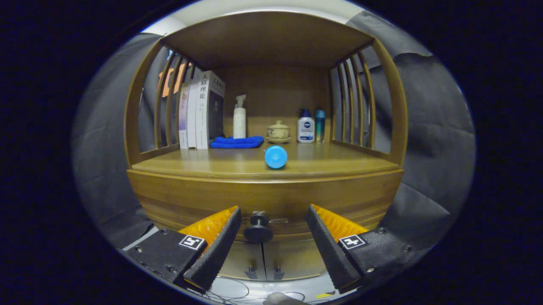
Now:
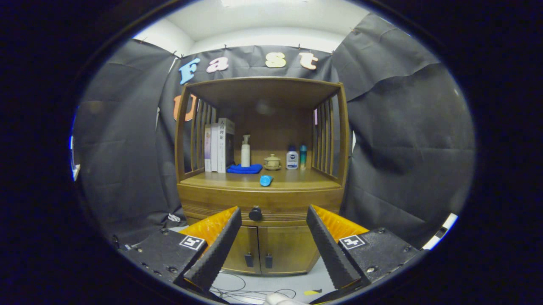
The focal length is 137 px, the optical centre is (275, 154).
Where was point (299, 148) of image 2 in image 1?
[315, 114]
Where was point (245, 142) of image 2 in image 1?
[239, 105]
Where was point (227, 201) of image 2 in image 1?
[200, 201]
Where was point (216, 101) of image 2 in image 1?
[199, 55]
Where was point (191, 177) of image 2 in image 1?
[153, 158]
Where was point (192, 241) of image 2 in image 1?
on the gripper
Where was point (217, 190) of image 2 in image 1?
[179, 180]
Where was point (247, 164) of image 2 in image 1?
[241, 135]
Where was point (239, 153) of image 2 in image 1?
[230, 121]
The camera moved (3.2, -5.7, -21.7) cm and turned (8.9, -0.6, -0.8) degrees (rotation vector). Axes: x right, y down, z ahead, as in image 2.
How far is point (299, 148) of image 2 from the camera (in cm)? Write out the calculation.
Same point in image 1: (315, 114)
Lens distortion: too large to triangulate
Depth ≈ 73.5 cm
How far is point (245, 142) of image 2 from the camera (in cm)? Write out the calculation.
Same point in image 1: (239, 105)
Lens distortion: too large to triangulate
Depth ≈ 69.2 cm
